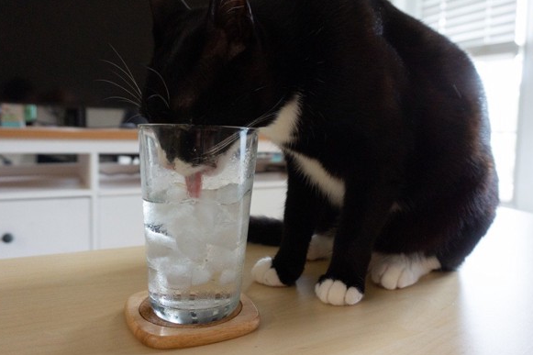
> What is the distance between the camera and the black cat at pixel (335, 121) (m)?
0.550 meters
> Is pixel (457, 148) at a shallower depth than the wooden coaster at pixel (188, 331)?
no
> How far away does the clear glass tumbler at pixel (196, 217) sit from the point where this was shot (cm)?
45.1 centimeters
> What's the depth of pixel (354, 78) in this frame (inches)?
21.4 inches
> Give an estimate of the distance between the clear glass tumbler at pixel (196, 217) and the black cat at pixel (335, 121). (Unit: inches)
6.6 inches
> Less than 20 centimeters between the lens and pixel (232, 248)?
no
